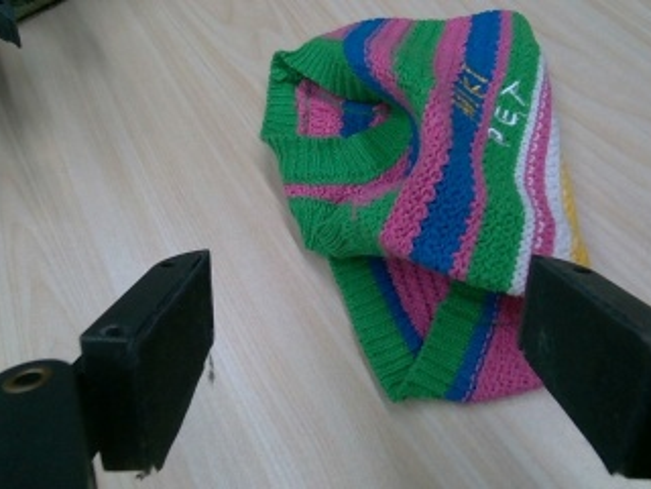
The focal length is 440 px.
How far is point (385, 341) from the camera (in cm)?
18.4
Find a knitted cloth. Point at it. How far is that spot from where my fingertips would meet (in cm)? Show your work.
Where the fingertips would meet: pixel (357, 270), depth ≈ 11.2 cm
Knitted cloth: pixel (426, 76), depth ≈ 18.3 cm
Forward = object depth - fingertip depth = 18.3 - 11.2 = 7.1 cm
Right of the fingertips ≈ 3.4 cm
Down from the fingertips ≈ -7.6 cm
Straight-line distance = √(forward² + right² + down²) = √(7.1² + 3.4² + (-7.6)²) = 10.9 cm
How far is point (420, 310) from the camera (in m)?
0.19
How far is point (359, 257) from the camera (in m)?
0.20
